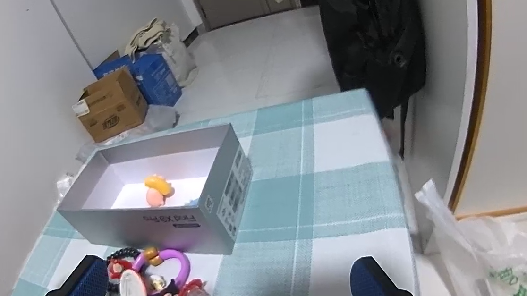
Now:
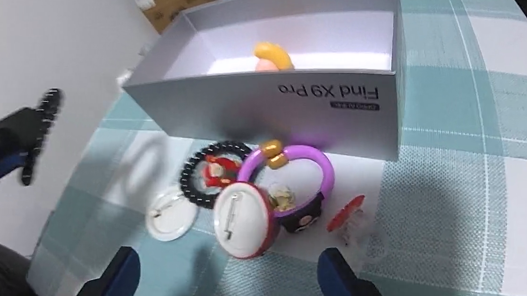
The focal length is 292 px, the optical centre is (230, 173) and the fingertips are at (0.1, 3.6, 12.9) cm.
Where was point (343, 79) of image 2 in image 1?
[173, 212]
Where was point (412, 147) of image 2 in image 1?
[242, 243]
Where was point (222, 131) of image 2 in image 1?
[124, 241]
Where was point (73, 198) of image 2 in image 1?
[24, 287]
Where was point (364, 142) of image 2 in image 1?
[210, 244]
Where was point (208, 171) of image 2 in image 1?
[112, 269]
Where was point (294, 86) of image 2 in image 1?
[151, 216]
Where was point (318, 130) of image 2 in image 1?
[176, 240]
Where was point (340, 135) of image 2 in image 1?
[194, 241]
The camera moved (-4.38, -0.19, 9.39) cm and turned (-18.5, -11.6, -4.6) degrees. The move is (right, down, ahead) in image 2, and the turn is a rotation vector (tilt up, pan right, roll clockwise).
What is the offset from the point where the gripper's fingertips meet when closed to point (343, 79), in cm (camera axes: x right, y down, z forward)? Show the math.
Match in image 1: (173, 212)
Lens distortion: too large to triangulate
Depth by eye ≈ 11.3 cm
Right of the camera ≈ 4.8 cm
Down from the camera ≈ -4.0 cm
Offset = (right, down, depth) − fingertips = (4.8, -4.0, 11.3) − (0.1, 3.6, 12.9) = (4.7, -7.6, -1.6) cm
Would the fingertips close on that exact spot? no
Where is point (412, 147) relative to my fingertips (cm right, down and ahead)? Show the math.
Match in image 1: (242, 243)
Lens distortion: too large to triangulate
Depth by eye ≈ 13.6 cm
Right of the camera ≈ 9.9 cm
Down from the camera ≈ -1.4 cm
Offset = (right, down, depth) − fingertips = (9.9, -1.4, 13.6) − (0.1, 3.6, 12.9) = (9.8, -5.0, 0.7) cm
Would the fingertips close on that exact spot? no
